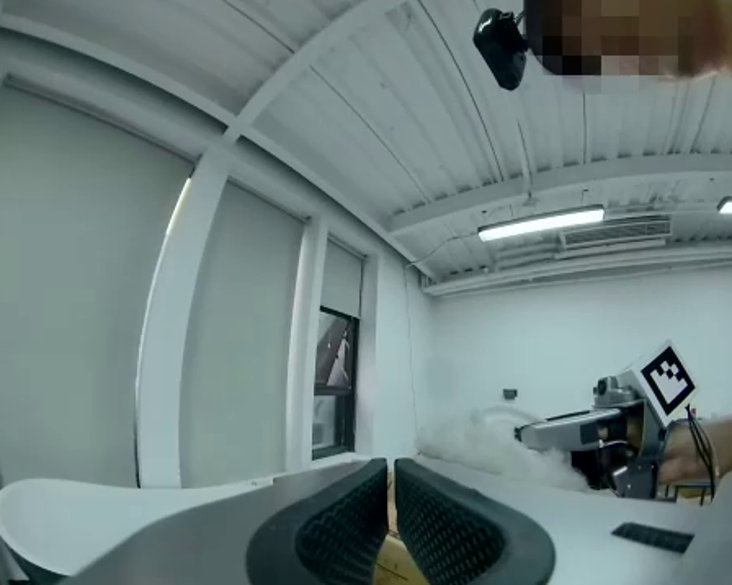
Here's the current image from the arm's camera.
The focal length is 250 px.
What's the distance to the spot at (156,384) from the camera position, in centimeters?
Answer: ~94.1 cm.
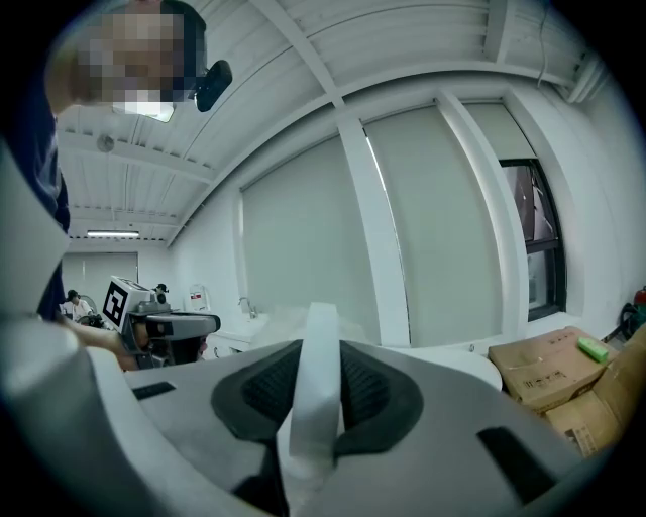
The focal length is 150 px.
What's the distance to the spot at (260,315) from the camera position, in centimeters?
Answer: ~147.0 cm.
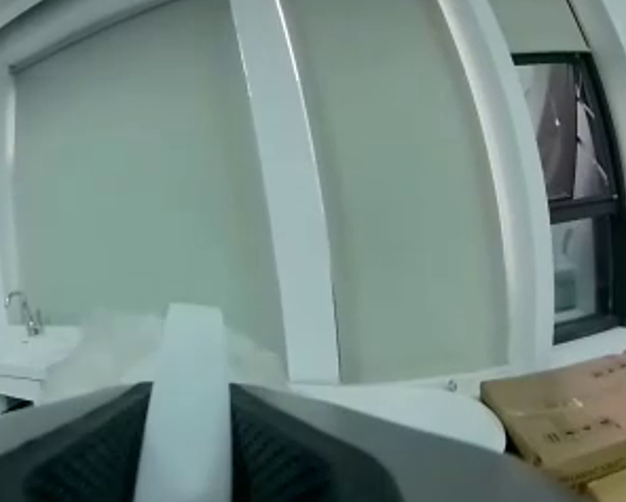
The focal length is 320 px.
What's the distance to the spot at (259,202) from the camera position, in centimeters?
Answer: ~130.1 cm.
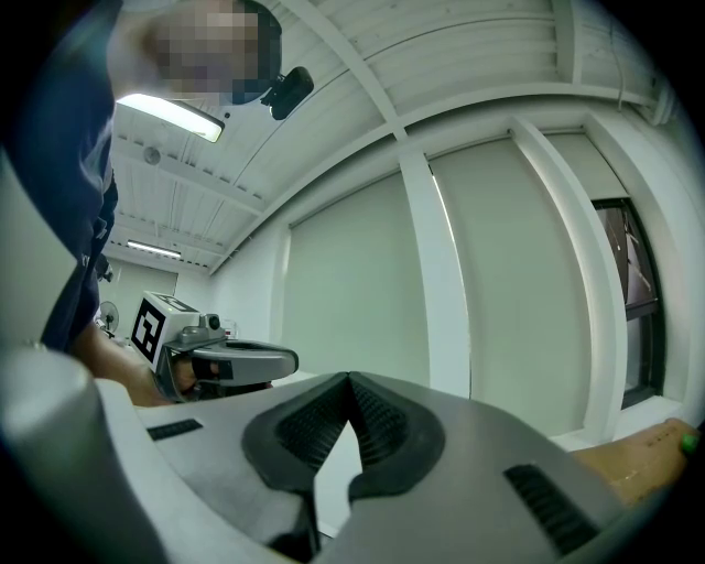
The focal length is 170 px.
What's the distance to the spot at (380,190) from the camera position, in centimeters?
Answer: ~126.5 cm.
